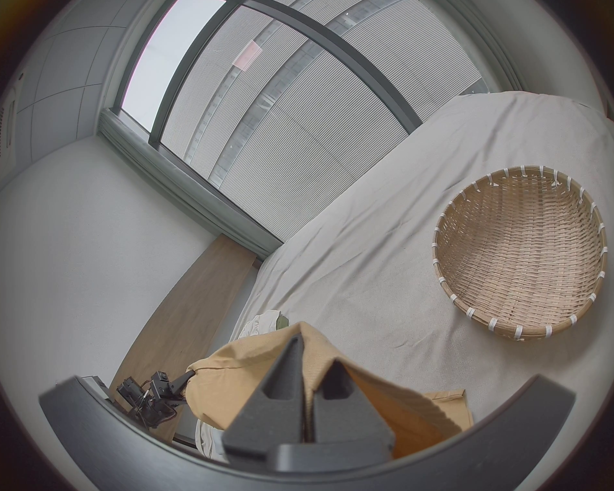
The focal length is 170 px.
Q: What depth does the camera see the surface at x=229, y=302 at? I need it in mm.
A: 1087 mm
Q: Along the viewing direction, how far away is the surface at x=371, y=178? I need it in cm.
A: 82 cm
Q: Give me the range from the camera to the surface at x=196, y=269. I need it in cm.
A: 107 cm
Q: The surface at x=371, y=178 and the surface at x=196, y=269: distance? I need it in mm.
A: 1282 mm
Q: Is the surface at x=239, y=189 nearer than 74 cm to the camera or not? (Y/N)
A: N
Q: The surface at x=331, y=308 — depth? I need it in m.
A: 0.45 m
